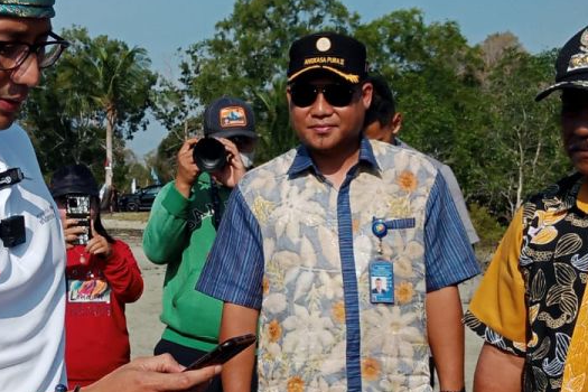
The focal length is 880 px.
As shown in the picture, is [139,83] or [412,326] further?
[139,83]

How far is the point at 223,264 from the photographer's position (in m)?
3.41

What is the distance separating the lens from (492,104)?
3151 centimetres

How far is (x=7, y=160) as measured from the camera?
2.09 m

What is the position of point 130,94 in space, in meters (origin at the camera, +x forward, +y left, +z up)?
(45.41, 8.53, 5.28)

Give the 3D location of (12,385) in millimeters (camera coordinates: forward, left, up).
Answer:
(1861, 602, -406)

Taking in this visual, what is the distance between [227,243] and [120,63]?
41570mm

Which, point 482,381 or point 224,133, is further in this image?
point 224,133

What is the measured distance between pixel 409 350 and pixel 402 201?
1.80ft

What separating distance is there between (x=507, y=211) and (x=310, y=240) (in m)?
28.5

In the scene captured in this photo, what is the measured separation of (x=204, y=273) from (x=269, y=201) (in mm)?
387

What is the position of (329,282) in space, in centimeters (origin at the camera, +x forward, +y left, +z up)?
(325, -13, -32)

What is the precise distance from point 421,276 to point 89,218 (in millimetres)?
1877

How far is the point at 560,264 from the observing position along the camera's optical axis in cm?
262

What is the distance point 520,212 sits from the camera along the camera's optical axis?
2838 mm

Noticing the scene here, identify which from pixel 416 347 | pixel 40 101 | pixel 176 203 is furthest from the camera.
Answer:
pixel 40 101

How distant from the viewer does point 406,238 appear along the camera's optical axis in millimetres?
3301

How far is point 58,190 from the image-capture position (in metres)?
4.83

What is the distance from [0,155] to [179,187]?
7.14ft

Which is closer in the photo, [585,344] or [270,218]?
[585,344]

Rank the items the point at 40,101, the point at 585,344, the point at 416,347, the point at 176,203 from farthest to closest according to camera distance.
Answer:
the point at 40,101 → the point at 176,203 → the point at 416,347 → the point at 585,344

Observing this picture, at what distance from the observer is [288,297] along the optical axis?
3278 millimetres

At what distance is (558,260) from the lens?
264cm
